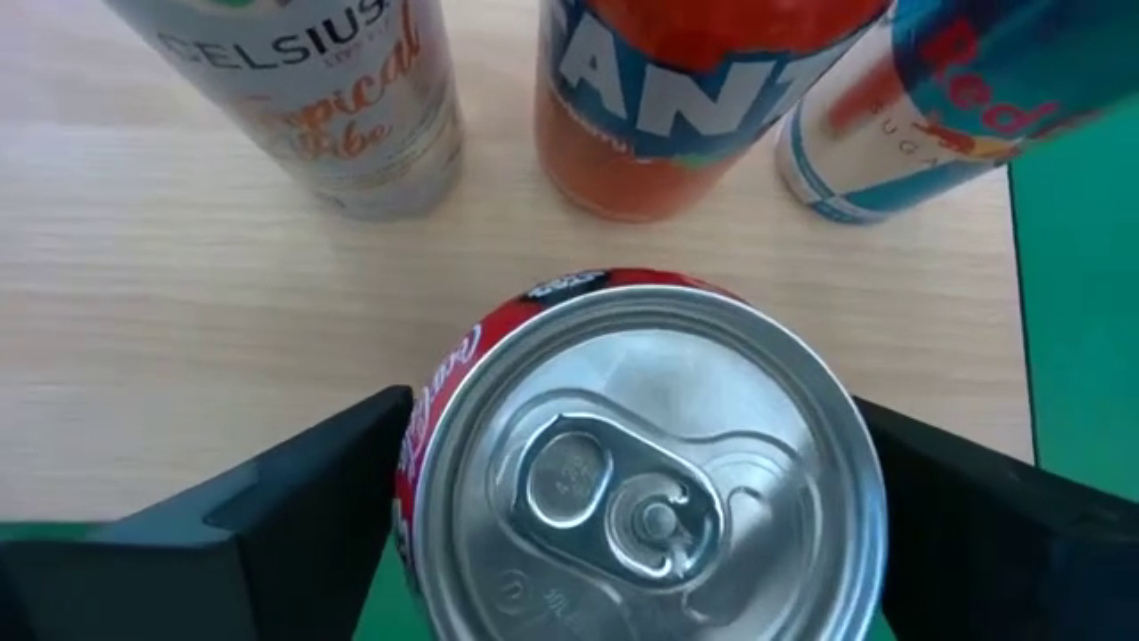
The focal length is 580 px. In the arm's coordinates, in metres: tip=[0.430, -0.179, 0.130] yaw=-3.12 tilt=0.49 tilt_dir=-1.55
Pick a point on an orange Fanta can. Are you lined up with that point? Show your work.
Orange Fanta can: pixel (693, 89)
Spot straight below the gripper: (620, 419)
Gap right in the image ≈ 0.013 m
Gap up in the image ≈ 0.058 m
Image right, in the arm's axes = (cos(yaw), sin(yaw)) = (cos(-3.12), sin(-3.12)) = (-1.000, -0.022)
Image up, in the arm's axes = (-sin(yaw), cos(yaw)) = (0.022, -1.000)
Move = gap right × image right + gap up × image up = 0.013 × (-1.000, -0.022) + 0.058 × (0.022, -1.000) = (-0.012, -0.058) m
Goal = tip + move = (0.430, -0.179) + (-0.012, -0.058) = (0.418, -0.237) m
Length of the move = √((-0.012)² + (-0.058)²) = 0.059 m
Lined up (within 0.02 m)? 0.059 ≥ 0.02, so no
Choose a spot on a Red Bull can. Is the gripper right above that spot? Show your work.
Red Bull can: pixel (926, 107)
Spot straight below the gripper: (620, 419)
Gap right in the image ≈ 0.076 m
Gap up in the image ≈ 0.071 m
Image right, in the arm's axes = (cos(yaw), sin(yaw)) = (cos(-3.12), sin(-3.12)) = (-1.000, -0.022)
Image up, in the arm's axes = (-sin(yaw), cos(yaw)) = (0.022, -1.000)
Move = gap right × image right + gap up × image up = 0.076 × (-1.000, -0.022) + 0.071 × (0.022, -1.000) = (-0.074, -0.073) m
Goal = tip + move = (0.430, -0.179) + (-0.074, -0.073) = (0.356, -0.252) m
Length of the move = √((-0.074)² + (-0.073)²) = 0.104 m
Lined up (within 0.02 m)? 0.104 ≥ 0.02, so no
